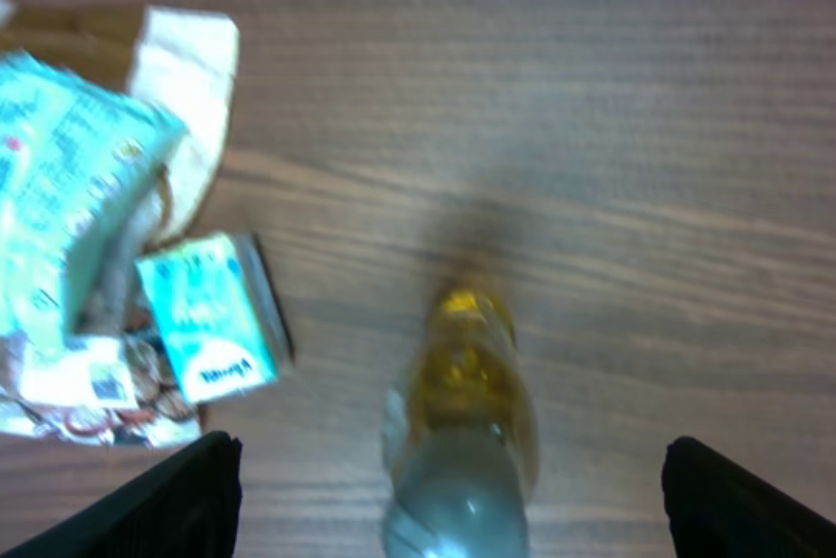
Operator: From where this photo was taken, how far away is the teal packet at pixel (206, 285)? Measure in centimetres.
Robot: That's 23.9 centimetres.
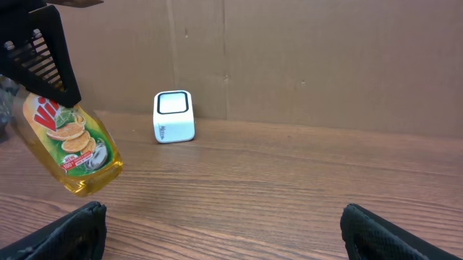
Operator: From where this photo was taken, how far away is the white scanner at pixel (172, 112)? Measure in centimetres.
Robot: That's 53.3 centimetres.
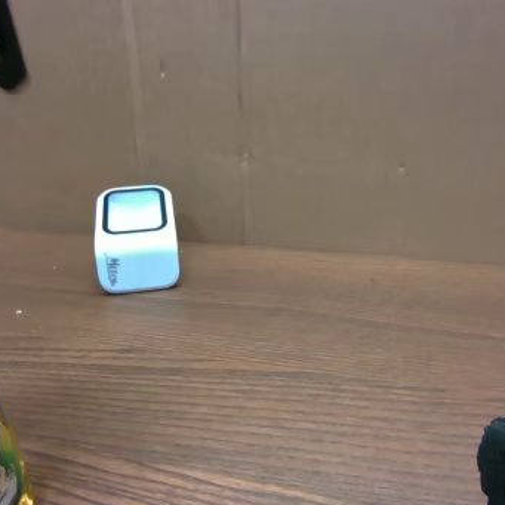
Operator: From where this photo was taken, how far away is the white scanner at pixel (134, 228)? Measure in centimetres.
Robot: That's 53.4 centimetres.
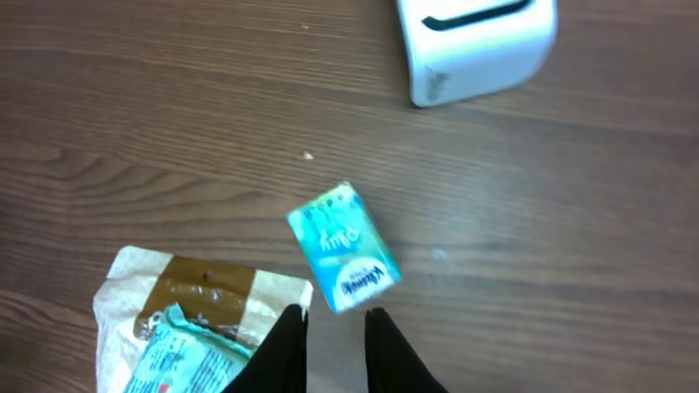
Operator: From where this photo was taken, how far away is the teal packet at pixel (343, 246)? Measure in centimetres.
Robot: That's 23.3 centimetres.
